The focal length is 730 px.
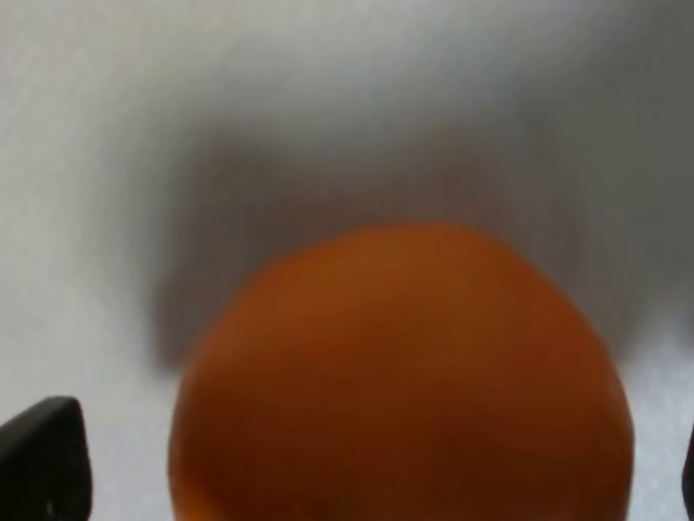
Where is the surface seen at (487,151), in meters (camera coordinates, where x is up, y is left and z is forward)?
(0.020, -0.026, 0.136)

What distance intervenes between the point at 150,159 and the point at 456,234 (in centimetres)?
5.9

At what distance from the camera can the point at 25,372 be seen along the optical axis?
0.152 metres

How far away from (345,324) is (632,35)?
0.244 feet

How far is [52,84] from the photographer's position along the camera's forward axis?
130 mm

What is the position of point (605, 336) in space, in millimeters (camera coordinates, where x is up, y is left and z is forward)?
(-16, -54, 152)

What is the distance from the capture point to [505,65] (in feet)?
0.428

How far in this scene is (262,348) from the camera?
10.6 centimetres

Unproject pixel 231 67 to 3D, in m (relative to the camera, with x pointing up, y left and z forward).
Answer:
(0.034, 0.020, 0.130)

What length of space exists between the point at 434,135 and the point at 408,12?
0.072 ft

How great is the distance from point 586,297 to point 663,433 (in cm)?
4.0

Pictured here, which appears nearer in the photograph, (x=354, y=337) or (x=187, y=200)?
(x=354, y=337)

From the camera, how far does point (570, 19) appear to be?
0.419 feet

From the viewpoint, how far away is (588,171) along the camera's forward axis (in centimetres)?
13.8

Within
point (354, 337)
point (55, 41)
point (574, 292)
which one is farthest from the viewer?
point (574, 292)

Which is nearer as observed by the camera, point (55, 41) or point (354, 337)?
point (354, 337)

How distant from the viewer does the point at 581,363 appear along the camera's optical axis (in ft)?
0.351

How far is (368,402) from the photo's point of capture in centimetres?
10.0

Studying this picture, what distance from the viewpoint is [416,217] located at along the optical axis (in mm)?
141

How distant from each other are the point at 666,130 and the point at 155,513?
0.442 feet

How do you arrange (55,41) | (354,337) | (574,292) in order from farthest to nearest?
(574,292) → (55,41) → (354,337)

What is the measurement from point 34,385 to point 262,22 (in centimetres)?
8.8

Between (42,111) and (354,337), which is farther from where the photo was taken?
(42,111)
